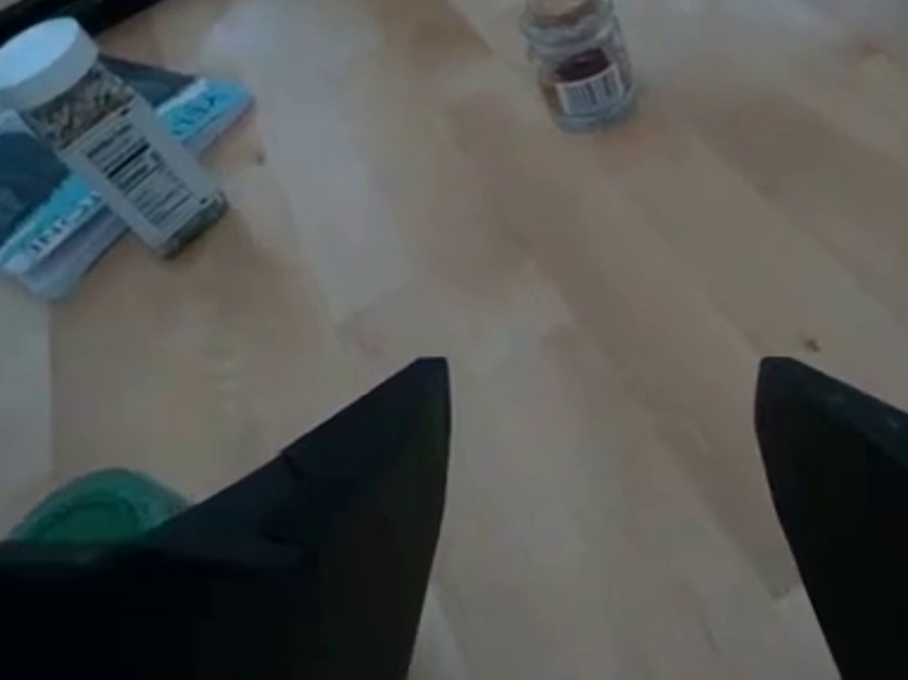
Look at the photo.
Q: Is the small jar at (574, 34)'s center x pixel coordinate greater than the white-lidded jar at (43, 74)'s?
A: yes
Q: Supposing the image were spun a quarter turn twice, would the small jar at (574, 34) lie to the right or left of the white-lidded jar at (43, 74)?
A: left
